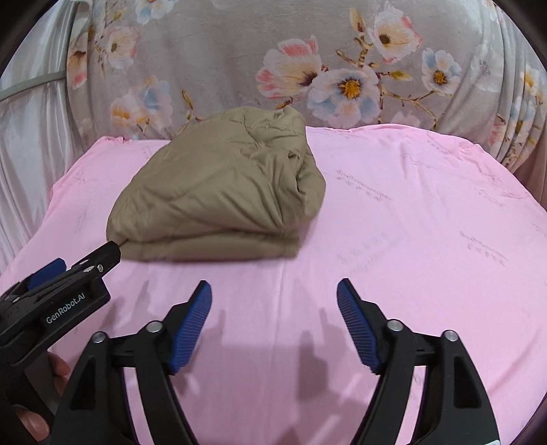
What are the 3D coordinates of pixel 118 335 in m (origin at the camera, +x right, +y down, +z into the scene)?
(-0.142, 0.095, 0.135)

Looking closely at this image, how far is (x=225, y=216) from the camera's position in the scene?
6.89 inches

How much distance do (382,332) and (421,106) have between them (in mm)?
708

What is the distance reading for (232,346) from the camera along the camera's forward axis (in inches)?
5.41

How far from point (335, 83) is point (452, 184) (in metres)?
0.398

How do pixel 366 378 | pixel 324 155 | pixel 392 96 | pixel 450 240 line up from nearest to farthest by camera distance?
pixel 366 378
pixel 450 240
pixel 324 155
pixel 392 96

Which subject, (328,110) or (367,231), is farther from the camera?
(328,110)

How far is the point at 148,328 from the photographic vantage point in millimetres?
68

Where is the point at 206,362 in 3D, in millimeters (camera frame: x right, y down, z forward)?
(-50, 96, 126)

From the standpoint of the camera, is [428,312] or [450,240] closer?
[428,312]

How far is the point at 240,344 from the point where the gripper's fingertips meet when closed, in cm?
5.5

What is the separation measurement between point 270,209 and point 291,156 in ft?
0.199

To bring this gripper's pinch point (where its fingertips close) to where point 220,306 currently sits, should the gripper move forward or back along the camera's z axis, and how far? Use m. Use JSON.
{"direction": "forward", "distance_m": 0.038}

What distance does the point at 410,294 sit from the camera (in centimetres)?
15.9

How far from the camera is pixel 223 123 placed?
0.935ft

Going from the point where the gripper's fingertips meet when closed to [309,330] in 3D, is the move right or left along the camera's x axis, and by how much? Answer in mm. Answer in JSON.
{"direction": "right", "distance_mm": 25}

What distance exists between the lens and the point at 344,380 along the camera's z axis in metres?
0.111

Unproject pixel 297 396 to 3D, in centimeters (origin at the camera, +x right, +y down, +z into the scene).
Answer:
(1.5, 10.7, 10.6)

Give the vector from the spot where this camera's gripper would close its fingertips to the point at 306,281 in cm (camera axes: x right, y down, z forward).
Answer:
(2.7, 0.9, 5.5)

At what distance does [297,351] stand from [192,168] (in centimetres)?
18.3

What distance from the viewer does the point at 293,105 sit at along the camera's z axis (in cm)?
52.7

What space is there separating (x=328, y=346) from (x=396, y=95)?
664 millimetres

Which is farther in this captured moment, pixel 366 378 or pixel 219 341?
pixel 219 341

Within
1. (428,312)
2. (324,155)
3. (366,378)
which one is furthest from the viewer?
(324,155)

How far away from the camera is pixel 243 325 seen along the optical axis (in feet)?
0.500

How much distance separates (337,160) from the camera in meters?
0.391

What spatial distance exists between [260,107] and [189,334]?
604 millimetres
